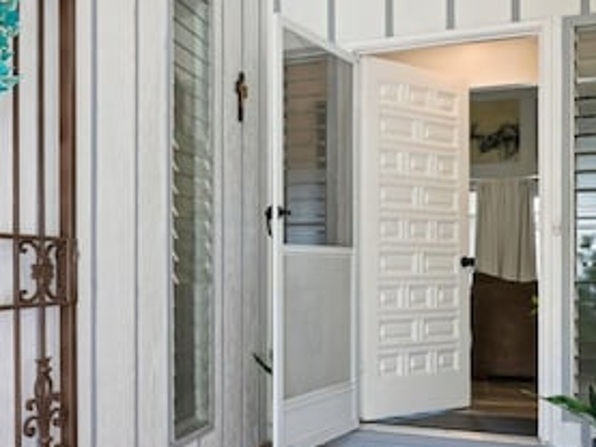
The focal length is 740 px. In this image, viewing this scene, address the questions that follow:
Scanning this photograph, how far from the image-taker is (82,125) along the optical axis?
220 cm

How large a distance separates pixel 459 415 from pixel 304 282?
165 centimetres

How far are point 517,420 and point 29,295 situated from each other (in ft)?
11.3

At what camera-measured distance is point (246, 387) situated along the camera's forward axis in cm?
367

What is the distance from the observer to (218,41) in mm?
3390

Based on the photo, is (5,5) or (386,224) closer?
(5,5)

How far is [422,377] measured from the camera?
14.2 ft

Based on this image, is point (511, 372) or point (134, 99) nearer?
point (134, 99)

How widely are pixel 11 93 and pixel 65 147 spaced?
22 cm

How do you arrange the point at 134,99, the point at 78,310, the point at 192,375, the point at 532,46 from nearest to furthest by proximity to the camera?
the point at 78,310
the point at 134,99
the point at 192,375
the point at 532,46

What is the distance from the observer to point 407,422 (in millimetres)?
4238

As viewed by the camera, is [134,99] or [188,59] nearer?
[134,99]

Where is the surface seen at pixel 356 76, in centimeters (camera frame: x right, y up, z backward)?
(28, 77, -409)

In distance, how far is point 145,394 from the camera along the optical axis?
254cm

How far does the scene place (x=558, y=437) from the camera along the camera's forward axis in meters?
3.75

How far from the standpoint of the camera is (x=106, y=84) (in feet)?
7.73

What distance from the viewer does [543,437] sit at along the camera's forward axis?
3782 millimetres

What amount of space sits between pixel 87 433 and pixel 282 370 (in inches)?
49.0

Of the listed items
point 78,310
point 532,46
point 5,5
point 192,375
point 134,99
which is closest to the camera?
point 5,5

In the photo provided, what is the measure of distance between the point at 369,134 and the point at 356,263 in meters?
0.70

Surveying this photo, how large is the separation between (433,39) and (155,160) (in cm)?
191

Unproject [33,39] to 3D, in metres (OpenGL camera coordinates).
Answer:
(-0.73, 0.51, -1.97)

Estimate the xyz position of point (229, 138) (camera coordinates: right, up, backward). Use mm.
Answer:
(-334, 397, -3506)
